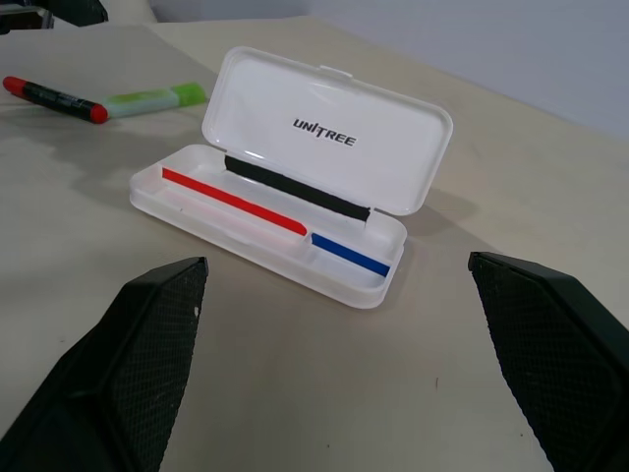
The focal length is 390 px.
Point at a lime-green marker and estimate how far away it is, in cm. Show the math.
Pixel: (187, 93)
Edges: (106, 108), (204, 91)
Size in pixels = √((204 - 106)² + (108 - 91)²) = 99 px
Actual size ≈ 10.6 cm
Depth = focal length · actual size / size in pixels = 390 · 10.6 / 99 = 41.8 cm
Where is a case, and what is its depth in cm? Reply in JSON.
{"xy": [364, 143], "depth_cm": 26.3}
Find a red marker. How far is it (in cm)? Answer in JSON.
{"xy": [46, 97], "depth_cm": 35.6}
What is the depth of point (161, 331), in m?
0.072
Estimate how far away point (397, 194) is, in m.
0.259
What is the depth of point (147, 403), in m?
0.065
